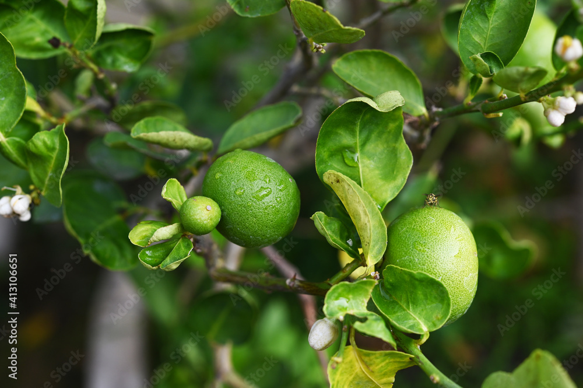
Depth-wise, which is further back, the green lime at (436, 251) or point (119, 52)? point (119, 52)
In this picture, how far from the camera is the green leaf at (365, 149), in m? 0.237
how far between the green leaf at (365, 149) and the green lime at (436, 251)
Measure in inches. 2.0
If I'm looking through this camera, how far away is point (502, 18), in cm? 23.1
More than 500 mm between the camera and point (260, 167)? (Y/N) N.
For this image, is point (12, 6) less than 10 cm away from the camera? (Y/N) N.
